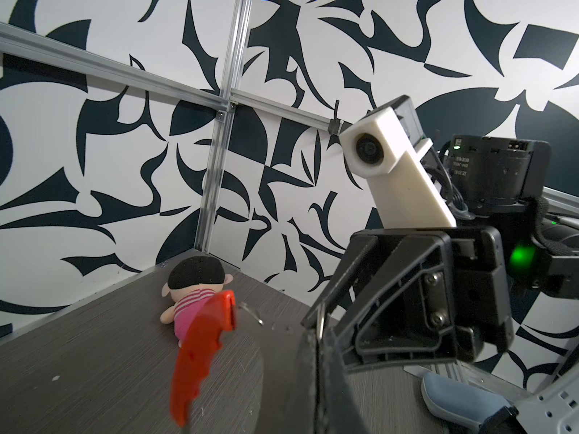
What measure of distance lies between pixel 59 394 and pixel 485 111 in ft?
2.882

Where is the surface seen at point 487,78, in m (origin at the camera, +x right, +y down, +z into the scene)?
(0.432, -0.282, 0.473)

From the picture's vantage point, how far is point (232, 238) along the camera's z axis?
2.652 ft

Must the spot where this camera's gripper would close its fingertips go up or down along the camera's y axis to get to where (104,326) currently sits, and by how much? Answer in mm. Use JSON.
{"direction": "down", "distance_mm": 139}

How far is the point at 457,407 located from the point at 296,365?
0.567m

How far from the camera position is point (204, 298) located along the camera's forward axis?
50.5 cm

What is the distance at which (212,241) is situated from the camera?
0.841 metres

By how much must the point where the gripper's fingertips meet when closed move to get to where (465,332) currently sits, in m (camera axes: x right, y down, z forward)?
(0.087, 0.012, 0.031)

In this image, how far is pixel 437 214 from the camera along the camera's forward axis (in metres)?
0.141

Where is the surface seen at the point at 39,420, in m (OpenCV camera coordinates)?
(-0.312, 0.240, 0.356)

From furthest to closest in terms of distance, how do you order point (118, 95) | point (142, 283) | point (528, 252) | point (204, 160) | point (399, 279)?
point (204, 160) → point (142, 283) → point (118, 95) → point (528, 252) → point (399, 279)

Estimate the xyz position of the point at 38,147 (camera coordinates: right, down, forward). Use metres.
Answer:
(-0.378, -0.101, 0.413)

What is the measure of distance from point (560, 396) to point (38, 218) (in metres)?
0.804

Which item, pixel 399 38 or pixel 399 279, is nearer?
pixel 399 279

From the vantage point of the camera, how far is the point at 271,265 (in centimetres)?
77.5

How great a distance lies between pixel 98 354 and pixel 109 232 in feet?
0.747

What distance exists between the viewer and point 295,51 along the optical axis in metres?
0.614

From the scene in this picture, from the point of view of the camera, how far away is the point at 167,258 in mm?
742

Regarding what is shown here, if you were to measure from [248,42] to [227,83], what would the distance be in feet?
0.382

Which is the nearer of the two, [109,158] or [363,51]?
[109,158]

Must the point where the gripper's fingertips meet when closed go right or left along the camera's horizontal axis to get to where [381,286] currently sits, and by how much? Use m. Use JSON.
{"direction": "right", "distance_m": 0.036}

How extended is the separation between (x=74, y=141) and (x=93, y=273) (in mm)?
259

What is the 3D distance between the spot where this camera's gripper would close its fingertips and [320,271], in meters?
0.633

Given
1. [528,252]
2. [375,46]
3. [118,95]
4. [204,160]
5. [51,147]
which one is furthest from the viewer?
[204,160]

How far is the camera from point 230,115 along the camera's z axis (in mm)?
712

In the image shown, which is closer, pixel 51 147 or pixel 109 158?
pixel 51 147

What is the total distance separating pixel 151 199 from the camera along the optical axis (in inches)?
24.70
